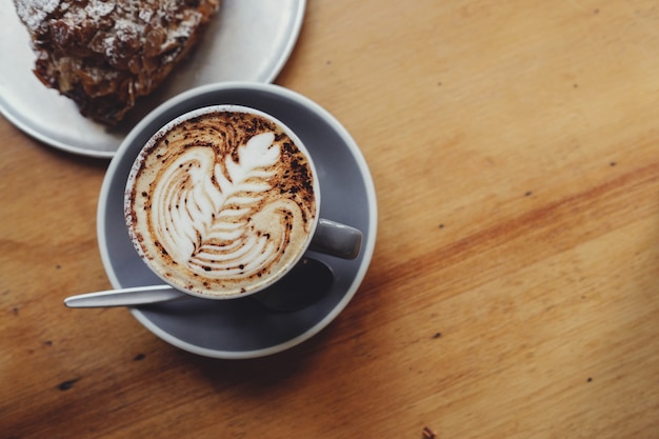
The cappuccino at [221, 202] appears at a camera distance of 43.1 cm.
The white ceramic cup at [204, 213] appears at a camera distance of 43.3 cm.
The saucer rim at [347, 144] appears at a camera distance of 47.0 cm.
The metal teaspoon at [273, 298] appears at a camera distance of 47.1 cm.
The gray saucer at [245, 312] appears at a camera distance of 47.5 cm.
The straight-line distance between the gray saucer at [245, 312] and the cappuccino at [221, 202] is 7.1 cm.
